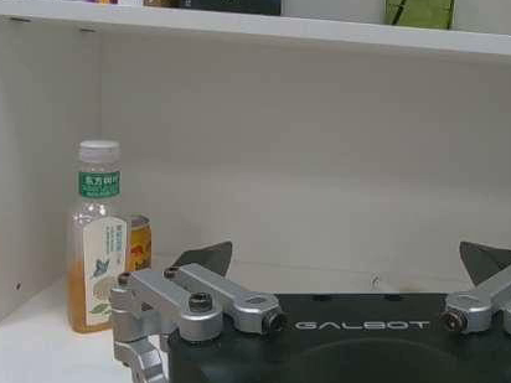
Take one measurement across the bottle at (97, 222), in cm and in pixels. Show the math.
Physical size: about 20.3 cm
Edges: (97, 140), (97, 330)
Size in pixels = 330 - 140 = 190 px
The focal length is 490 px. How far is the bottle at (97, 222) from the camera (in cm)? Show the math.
Distance from the camera = focal length * physical size / size in pixels = 490 * 20.3 / 190 = 52.4 cm
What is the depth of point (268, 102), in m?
0.703
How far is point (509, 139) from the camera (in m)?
0.700
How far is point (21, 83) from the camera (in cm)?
52.7
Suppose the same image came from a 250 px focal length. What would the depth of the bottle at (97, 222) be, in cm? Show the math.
Distance from the camera = focal length * physical size / size in pixels = 250 * 20.3 / 190 = 26.7 cm
